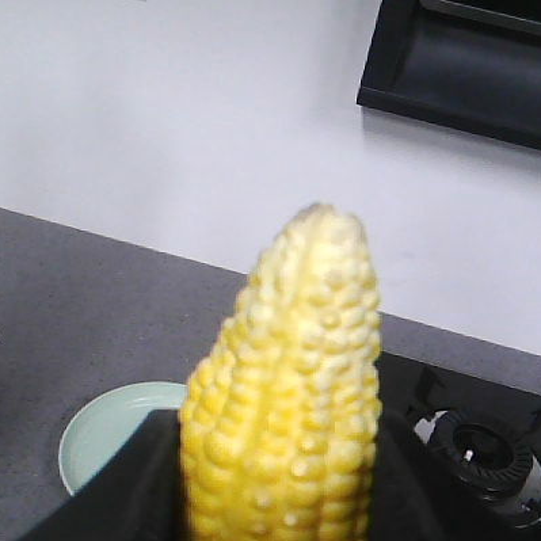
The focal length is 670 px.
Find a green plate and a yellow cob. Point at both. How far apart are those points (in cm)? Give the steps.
Green plate: pixel (103, 425), depth ~ 70.6 cm
Yellow cob: pixel (281, 408), depth ~ 10.5 cm
Difference in the image plane ~ 22.0 cm
Depth difference = 70.6 - 10.5 = 60.1 cm
Distance = sqrt(difference in the image plane**2 + depth difference**2) = sqrt(22.0**2 + 60.1**2) = 64.0 cm
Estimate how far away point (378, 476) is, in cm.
10.6
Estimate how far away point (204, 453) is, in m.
0.107
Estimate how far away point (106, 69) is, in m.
0.907
